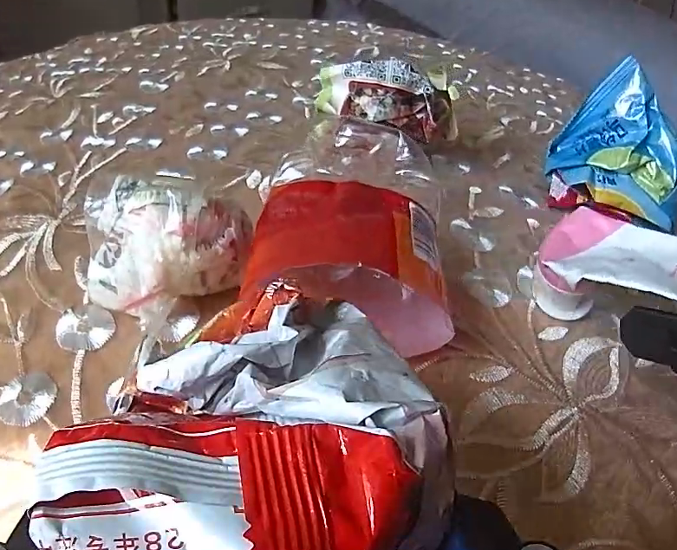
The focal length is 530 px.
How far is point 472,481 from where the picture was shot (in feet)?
0.51

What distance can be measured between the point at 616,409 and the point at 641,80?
0.579 feet

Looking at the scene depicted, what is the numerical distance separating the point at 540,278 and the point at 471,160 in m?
0.12

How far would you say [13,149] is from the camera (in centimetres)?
29.8

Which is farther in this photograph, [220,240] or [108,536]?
[220,240]

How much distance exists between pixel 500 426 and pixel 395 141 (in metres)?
0.14

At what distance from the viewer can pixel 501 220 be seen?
0.27 meters

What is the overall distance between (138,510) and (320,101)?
0.25 metres

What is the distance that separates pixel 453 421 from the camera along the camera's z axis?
0.17 meters

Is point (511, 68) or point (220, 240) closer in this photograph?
point (220, 240)

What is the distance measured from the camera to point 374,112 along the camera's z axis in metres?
0.27

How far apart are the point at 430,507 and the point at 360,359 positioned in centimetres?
3.1

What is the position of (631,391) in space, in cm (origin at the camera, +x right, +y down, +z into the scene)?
(12.0, 4.3, 19.0)

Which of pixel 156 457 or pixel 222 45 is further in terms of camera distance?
pixel 222 45

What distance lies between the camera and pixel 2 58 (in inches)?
54.43

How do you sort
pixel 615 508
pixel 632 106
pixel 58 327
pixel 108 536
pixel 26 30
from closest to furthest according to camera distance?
1. pixel 108 536
2. pixel 615 508
3. pixel 58 327
4. pixel 632 106
5. pixel 26 30

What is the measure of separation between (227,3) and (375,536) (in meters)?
1.57

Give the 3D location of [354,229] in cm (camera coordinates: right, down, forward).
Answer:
(0.5, -1.5, 17.6)

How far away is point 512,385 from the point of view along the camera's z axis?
0.611 ft

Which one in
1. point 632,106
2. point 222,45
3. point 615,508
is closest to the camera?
point 615,508

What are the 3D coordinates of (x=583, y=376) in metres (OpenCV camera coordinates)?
(0.098, 0.037, 0.193)

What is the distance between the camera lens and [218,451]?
0.235 feet

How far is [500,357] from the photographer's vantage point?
19.7 centimetres
